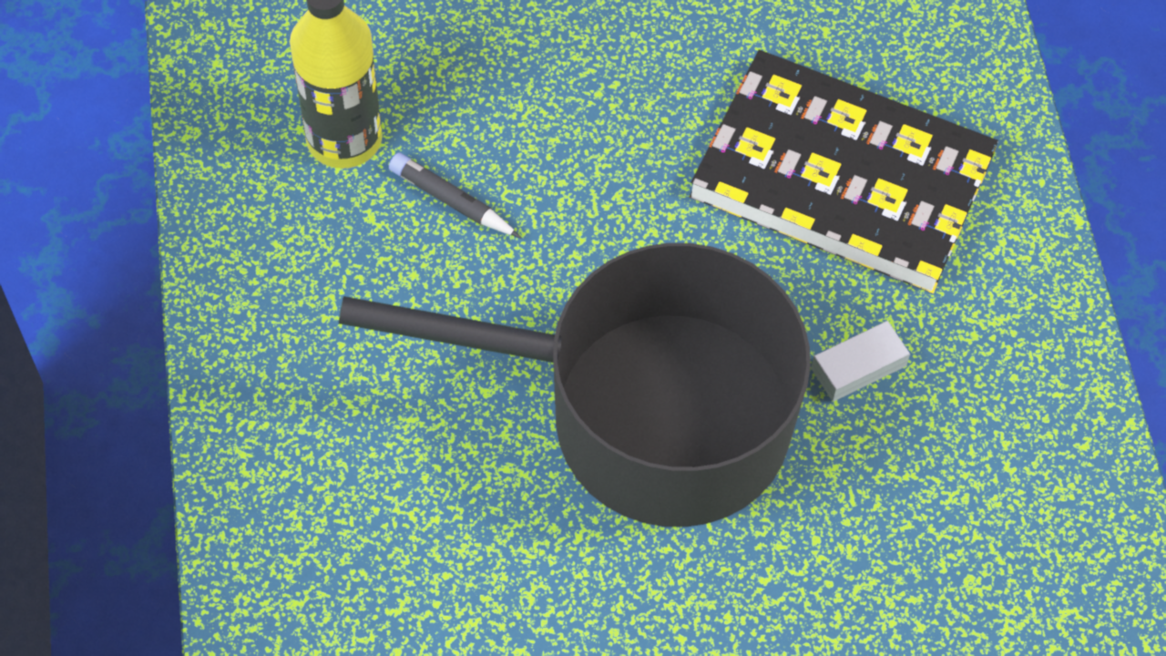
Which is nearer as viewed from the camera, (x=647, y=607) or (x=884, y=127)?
(x=647, y=607)

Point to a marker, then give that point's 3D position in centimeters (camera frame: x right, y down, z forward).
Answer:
(448,193), at (-11.5, -11.5, 191.0)

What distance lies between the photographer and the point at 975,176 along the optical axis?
191.9 cm

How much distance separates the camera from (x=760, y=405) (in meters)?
1.834

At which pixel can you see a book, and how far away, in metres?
(843, 169), 1.920 metres

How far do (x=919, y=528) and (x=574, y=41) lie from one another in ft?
1.799

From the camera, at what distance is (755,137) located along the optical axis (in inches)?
76.14

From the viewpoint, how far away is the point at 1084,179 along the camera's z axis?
9.230 feet

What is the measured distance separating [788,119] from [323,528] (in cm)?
54.1

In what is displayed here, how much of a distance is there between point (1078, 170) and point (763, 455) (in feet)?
4.086

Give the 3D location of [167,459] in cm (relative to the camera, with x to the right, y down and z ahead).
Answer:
(-48.6, 15.4, 260.6)

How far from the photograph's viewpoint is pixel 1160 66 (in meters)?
2.898

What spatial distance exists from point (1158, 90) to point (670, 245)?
4.315ft

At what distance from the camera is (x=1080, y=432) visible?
1832 millimetres

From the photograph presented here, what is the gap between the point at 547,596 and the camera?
5.760 feet

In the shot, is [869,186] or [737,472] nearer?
[737,472]

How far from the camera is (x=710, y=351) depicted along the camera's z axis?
6.092 feet

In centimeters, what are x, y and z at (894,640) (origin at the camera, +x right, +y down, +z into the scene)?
(24.4, 24.4, 174.4)

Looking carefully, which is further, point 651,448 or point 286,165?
point 286,165
